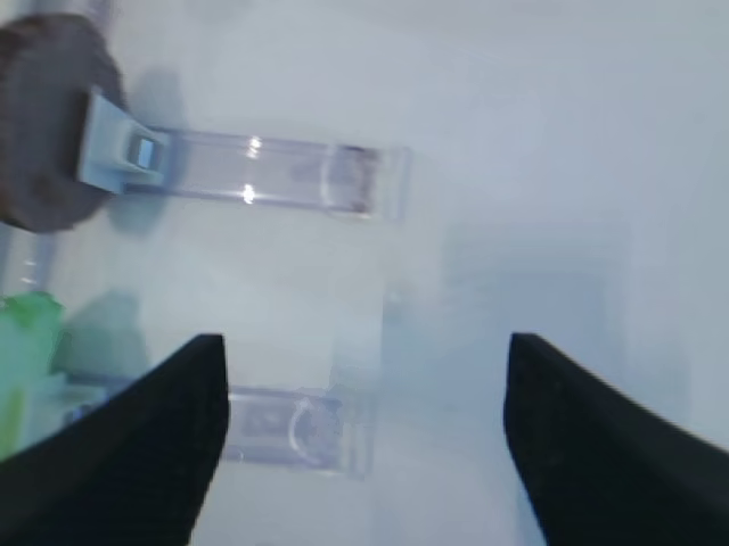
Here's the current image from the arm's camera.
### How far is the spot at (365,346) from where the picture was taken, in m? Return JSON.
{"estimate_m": 0.267}

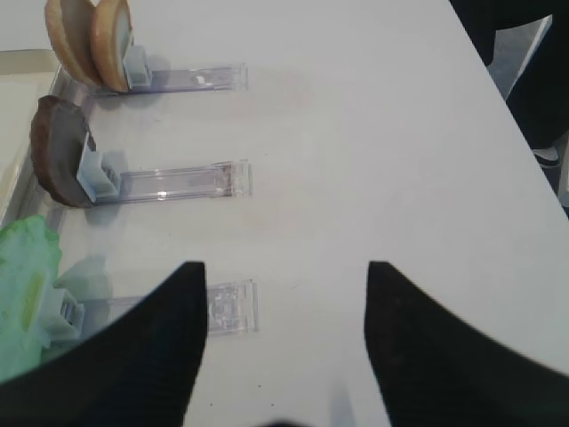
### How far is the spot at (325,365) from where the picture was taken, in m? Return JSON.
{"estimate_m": 0.306}

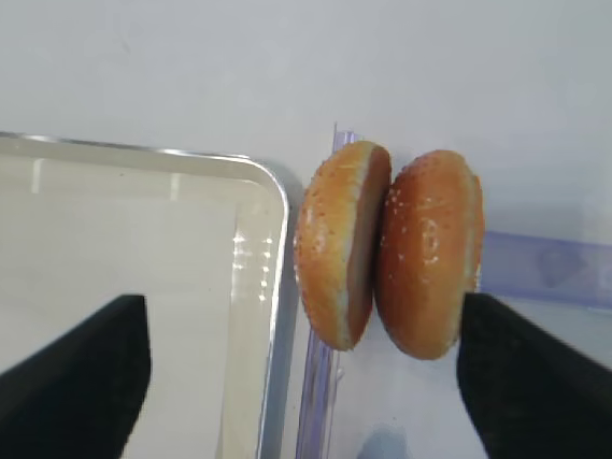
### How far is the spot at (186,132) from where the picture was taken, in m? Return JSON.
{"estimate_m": 0.314}

